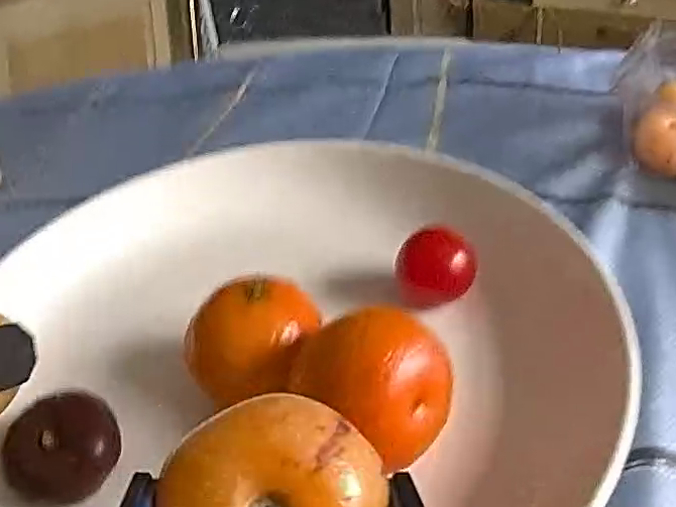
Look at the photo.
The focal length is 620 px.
> If the dark brown fruit located at x=63, y=445 slides left in the image, does the sideways gap between it and the cherry tomato located at x=432, y=262 get smaller?
[A] yes
[B] no
[B] no
> If the dark brown fruit located at x=63, y=445 is struck on the side facing toward the cherry tomato located at x=432, y=262, which way does it get knocked from the camera's view, left or right?
[A] left
[B] right
[A] left
> To get the white plate located at x=107, y=285 more centred, should the arm rotate the camera a bit right?
[A] no
[B] yes
[A] no
> Would the part of the white plate located at x=107, y=285 survive a crop that discards the left half of the image?
[A] no
[B] yes
[A] no
> If this image were a map with north pointing up, which of the cherry tomato located at x=432, y=262 or the dark brown fruit located at x=63, y=445 would lie further north?
[A] the dark brown fruit
[B] the cherry tomato
[B] the cherry tomato
> Which is safer from a crop that removes the top part of the photo, the cherry tomato located at x=432, y=262 or the dark brown fruit located at x=63, y=445?
[A] the cherry tomato
[B] the dark brown fruit
[B] the dark brown fruit
